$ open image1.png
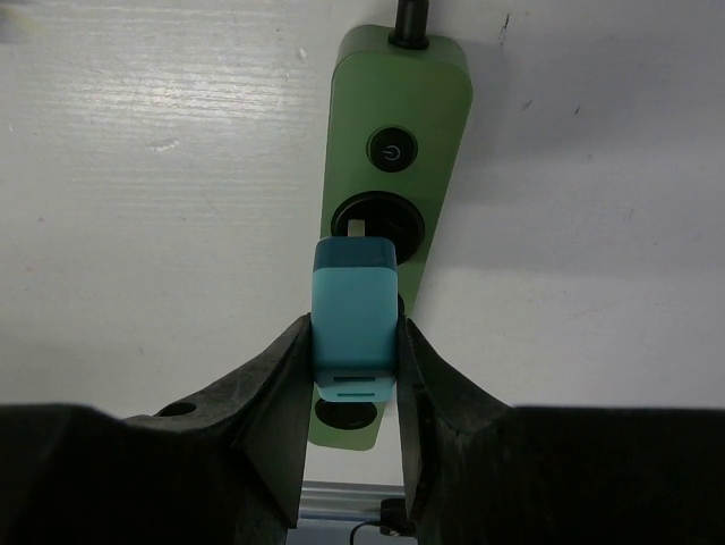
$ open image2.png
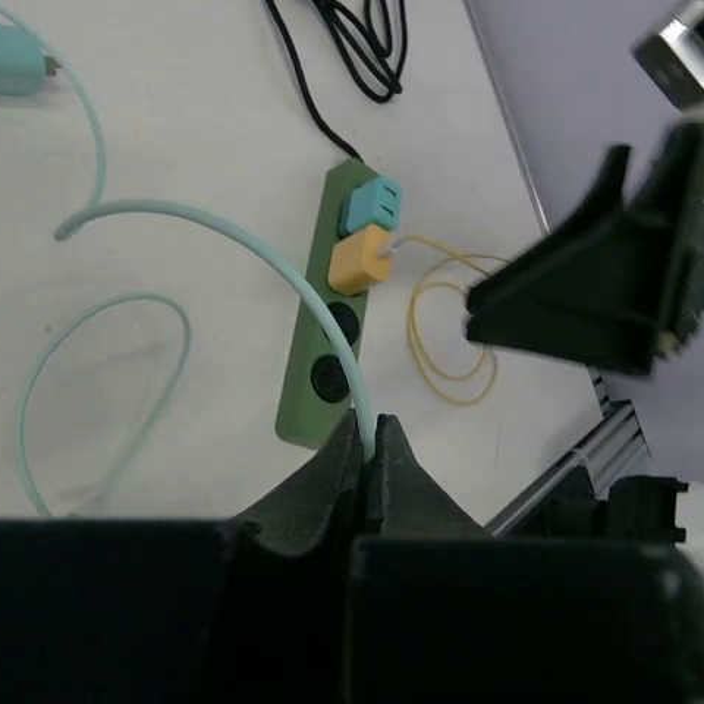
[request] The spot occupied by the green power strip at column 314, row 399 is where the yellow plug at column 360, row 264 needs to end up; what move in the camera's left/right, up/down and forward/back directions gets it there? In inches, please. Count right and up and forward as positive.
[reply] (-1, -4, +0)
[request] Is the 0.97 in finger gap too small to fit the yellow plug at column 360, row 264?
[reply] Yes.
